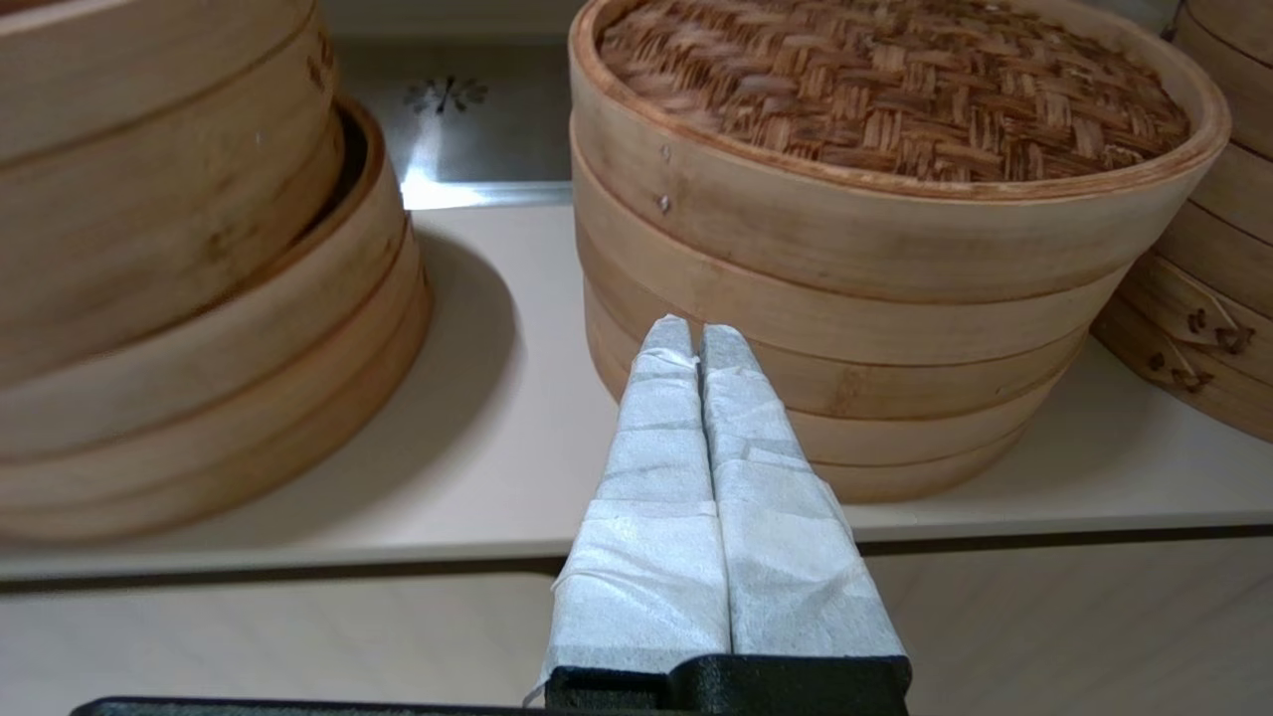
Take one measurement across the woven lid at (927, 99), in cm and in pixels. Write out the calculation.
Real span ~ 22.4 cm
Opposite edges: (637, 99), (1173, 99)
Apparent span = 1173 - 637 = 536 px
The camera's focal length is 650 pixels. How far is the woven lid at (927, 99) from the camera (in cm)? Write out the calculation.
Depth = focal length * real span / apparent span = 650 * 22.4 / 536 = 27.2 cm
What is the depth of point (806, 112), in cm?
23.9
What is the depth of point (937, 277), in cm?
22.7
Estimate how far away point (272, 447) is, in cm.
30.3
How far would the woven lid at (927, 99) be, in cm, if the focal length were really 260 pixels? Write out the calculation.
Depth = focal length * real span / apparent span = 260 * 22.4 / 536 = 10.9 cm
